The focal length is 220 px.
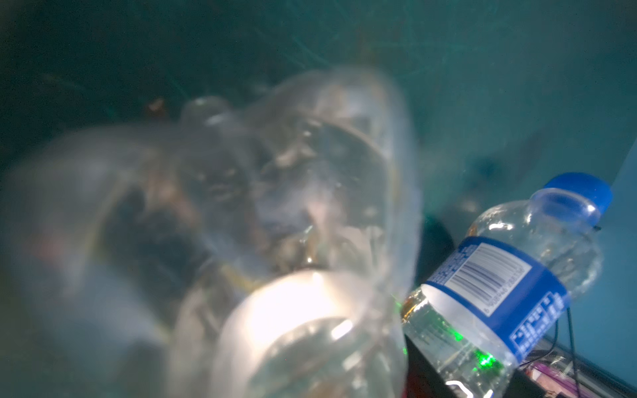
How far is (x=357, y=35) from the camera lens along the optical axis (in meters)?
0.075

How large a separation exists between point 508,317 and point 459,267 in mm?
31

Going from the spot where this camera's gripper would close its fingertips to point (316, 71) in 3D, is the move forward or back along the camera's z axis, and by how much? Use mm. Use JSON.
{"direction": "back", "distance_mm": 21}

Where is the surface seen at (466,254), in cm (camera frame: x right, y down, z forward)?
(9.3, 2.2, 13.6)

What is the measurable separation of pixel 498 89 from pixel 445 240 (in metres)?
0.086

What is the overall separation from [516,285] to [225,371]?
142 millimetres

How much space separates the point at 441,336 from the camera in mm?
122

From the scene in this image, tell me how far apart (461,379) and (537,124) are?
16.0 centimetres

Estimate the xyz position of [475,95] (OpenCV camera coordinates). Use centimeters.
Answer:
(8.1, -5.7, 11.2)

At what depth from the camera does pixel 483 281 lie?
0.398 feet

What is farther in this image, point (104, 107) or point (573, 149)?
point (573, 149)

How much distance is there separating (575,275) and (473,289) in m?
0.054

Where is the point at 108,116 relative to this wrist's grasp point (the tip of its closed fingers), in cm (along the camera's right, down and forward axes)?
(-5.0, -7.4, -3.9)

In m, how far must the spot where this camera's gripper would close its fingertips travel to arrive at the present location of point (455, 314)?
0.083

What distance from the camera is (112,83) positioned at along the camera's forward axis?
2.10 inches

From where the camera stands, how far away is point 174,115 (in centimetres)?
6.0

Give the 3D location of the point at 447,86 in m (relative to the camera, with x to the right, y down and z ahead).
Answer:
(0.061, -0.055, 0.101)

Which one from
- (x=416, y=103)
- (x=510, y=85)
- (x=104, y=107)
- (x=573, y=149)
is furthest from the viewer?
(x=573, y=149)

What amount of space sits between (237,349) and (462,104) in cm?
14.0

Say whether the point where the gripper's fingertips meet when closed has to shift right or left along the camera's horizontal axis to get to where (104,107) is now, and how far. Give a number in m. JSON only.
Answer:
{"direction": "left", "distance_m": 0.050}

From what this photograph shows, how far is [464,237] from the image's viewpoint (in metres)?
0.165

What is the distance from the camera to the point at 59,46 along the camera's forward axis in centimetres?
4.8

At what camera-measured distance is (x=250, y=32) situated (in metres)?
0.061

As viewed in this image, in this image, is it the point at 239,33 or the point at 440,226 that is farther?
the point at 440,226

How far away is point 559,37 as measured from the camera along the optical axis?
0.124 metres

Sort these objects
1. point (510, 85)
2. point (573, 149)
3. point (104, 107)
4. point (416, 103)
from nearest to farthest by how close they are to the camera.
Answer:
1. point (104, 107)
2. point (416, 103)
3. point (510, 85)
4. point (573, 149)

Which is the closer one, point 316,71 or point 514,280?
point 316,71
